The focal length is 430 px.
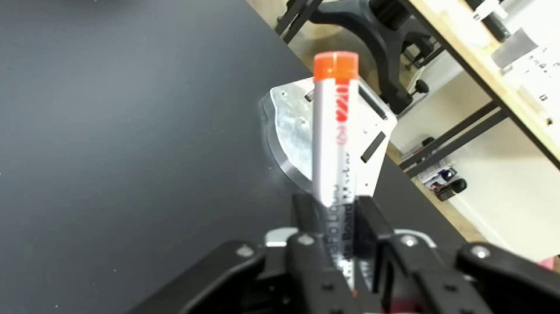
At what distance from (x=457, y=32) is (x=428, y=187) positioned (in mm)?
1023

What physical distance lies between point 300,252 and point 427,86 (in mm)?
2207

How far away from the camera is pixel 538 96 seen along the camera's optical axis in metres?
1.506

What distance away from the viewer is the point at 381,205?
1.934 feet

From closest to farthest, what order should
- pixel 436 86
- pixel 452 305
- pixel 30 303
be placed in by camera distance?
1. pixel 452 305
2. pixel 30 303
3. pixel 436 86

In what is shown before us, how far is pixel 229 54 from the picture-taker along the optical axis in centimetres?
56.7

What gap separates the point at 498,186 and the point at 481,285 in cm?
227.1

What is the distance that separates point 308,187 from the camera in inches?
19.83

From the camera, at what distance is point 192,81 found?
49.7 cm

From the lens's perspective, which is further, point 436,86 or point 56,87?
point 436,86

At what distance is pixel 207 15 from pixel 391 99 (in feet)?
5.926

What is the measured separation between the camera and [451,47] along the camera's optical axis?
148.1 centimetres

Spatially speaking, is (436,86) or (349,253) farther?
(436,86)

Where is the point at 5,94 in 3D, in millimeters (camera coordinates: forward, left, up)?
(350, 231, 52)

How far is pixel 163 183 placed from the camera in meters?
0.397

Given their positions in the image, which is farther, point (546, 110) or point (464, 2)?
point (464, 2)

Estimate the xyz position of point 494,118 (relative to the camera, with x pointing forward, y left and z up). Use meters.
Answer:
(1.574, -0.764, 0.136)

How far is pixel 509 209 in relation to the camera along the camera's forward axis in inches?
85.14

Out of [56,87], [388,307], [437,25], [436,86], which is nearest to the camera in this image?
[388,307]

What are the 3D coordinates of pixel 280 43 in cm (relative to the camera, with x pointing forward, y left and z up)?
(65.5, 0.1, 17.1)

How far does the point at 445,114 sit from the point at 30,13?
205.1 cm

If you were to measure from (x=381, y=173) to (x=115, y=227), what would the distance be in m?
0.406

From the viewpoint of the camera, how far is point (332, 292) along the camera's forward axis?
0.308 feet
